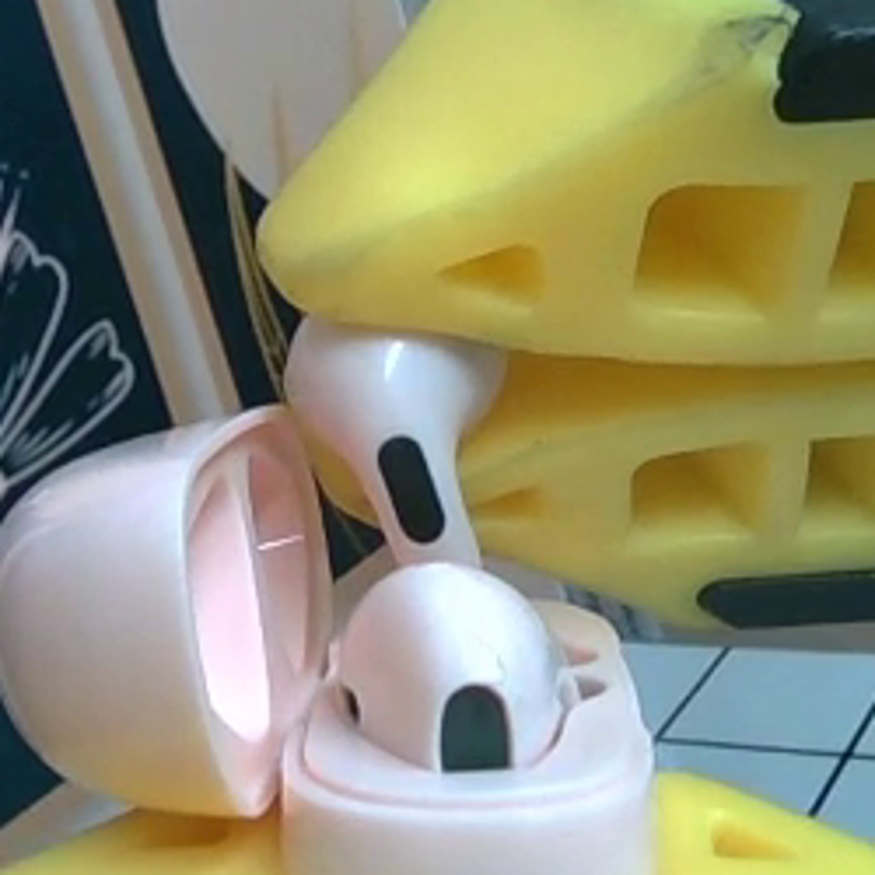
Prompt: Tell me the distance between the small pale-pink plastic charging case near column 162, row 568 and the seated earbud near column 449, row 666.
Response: 1.5 centimeters

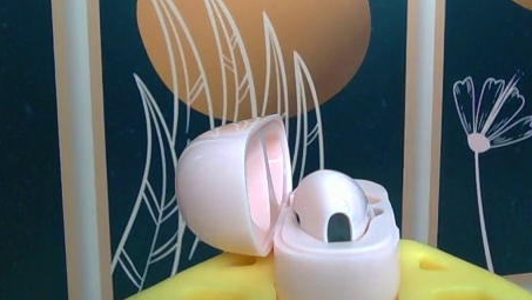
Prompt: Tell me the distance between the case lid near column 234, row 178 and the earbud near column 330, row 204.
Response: 1.5 centimeters

